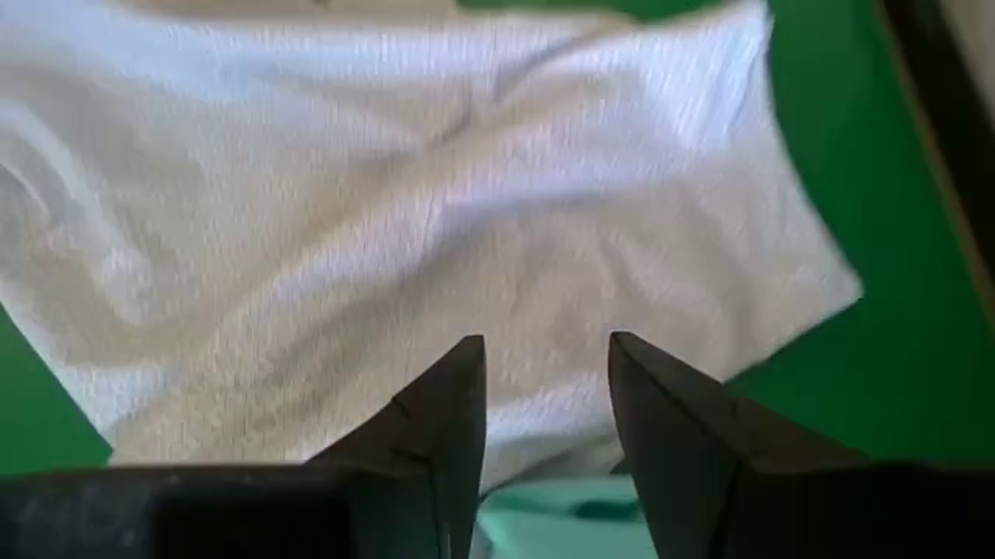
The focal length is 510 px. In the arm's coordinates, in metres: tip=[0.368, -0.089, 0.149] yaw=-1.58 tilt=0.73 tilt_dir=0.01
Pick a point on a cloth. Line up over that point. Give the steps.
Cloth: at (327, 185)
Where the gripper would land: (526, 420)
Error right in the picture ≈ -0.102 m
Error up in the picture ≈ 0.121 m
Picture right, in the arm's axes = (cos(yaw), sin(yaw)) = (cos(-1.58), sin(-1.58)) = (-0.009, -1.000)
Picture up, in the arm's axes = (-sin(yaw), cos(yaw)) = (1.000, -0.009)
Move = error right × picture right + error up × picture up = -0.102 × (-0.009, -1.000) + 0.121 × (1.000, -0.009) = (0.122, 0.101) m
Target = tip + move = (0.368, -0.089) + (0.122, 0.101) = (0.490, 0.012) m
Length of the move = √(0.122² + 0.101²) = 0.158 m
Already lined up (within 0.02 m)? 0.158 ≥ 0.02, so no
